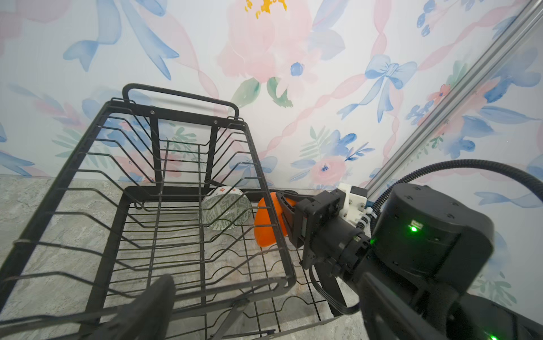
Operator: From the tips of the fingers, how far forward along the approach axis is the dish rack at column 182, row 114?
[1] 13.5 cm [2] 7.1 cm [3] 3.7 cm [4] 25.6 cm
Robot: [4] 25.6 cm
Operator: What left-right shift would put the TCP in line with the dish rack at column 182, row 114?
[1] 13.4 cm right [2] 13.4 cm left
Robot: [2] 13.4 cm left
